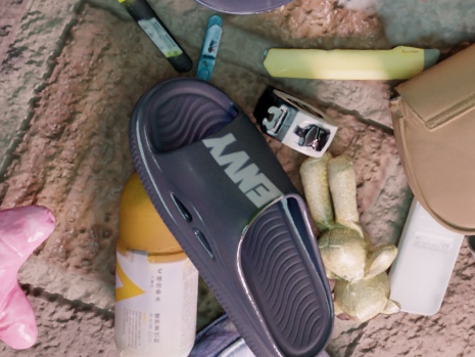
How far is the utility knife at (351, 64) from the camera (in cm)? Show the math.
Opposite edges: (263, 65), (436, 61)
Actual span across the line of sight ≈ 14.8 cm
Span in pixels = √((436 − 263)² + (65 − 61)²) = 173 px
Focal length ≈ 940 px
Depth = focal length × actual span ÷ span in pixels = 940 × 14.8 ÷ 173 = 80.4 cm
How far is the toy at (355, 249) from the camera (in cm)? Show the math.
Opposite edges: (325, 154), (370, 319)
Actual span across the line of sight ≈ 15.0 cm
Span in pixels = √((370 − 325)² + (319 − 154)²) = 171 px
Depth = focal length × actual span ÷ span in pixels = 940 × 15.0 ÷ 171 = 82.5 cm
